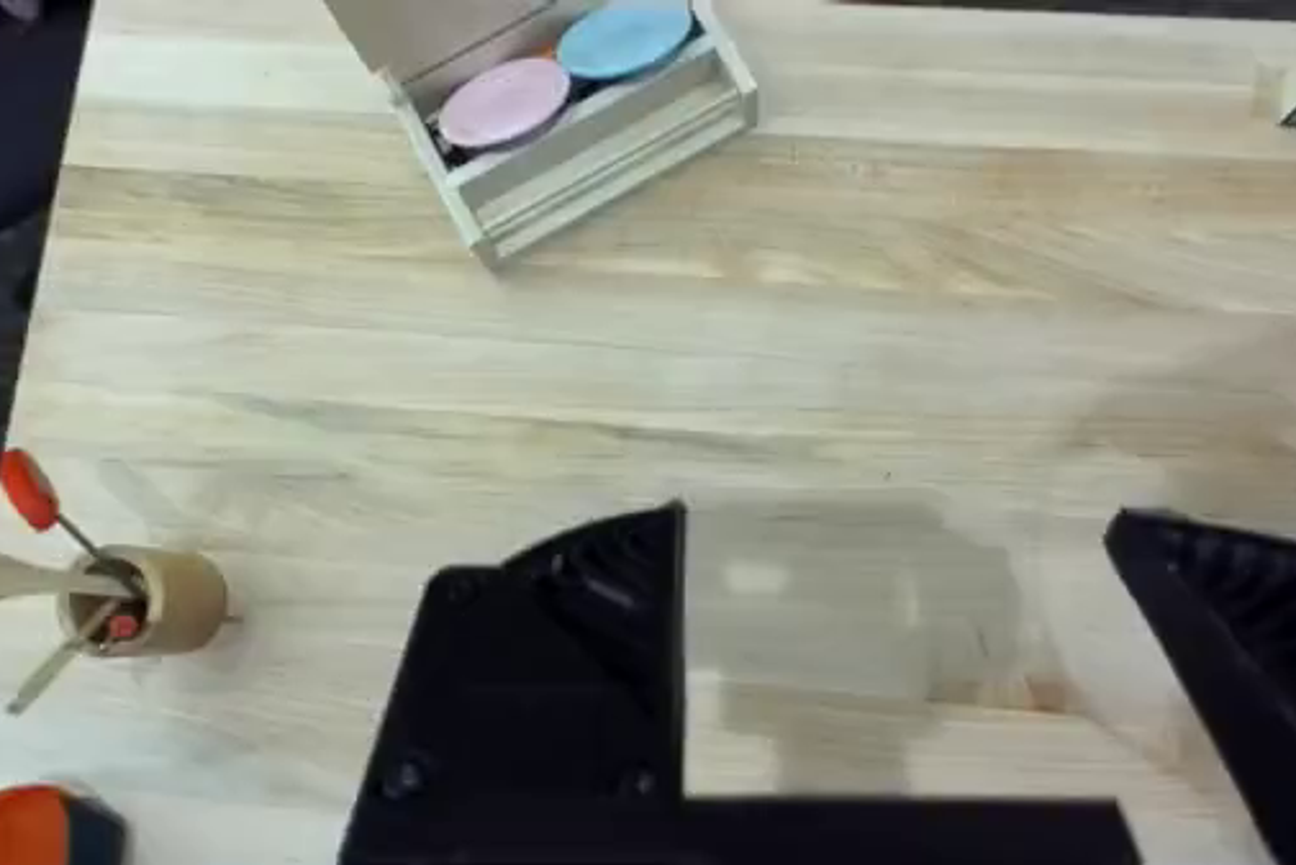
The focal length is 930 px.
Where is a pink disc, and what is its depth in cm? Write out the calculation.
Location: (504, 103)
Edge pixels: (442, 135), (566, 73)
Size in the image = √((566 − 442)² + (135 − 73)²) = 139 px
Real size ≈ 7.9 cm
Distance from the camera = focal length × real size / size in the image = 930 × 7.9 / 139 = 52.9 cm
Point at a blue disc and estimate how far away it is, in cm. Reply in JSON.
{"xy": [624, 39], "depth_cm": 54.4}
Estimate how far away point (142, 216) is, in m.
0.588
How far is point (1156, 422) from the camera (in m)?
0.518
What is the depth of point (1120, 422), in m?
0.519
